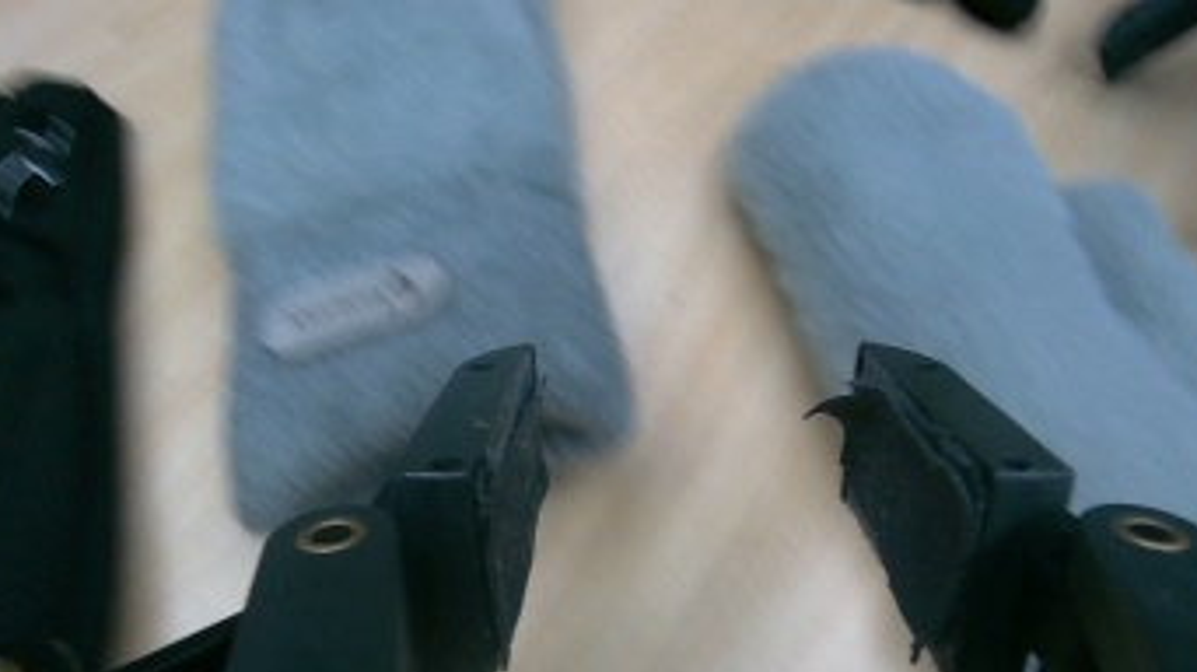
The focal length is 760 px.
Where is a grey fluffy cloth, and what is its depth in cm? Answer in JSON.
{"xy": [400, 211], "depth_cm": 15.9}
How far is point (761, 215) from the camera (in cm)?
19.5
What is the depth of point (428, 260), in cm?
15.1
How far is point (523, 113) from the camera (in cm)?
17.5
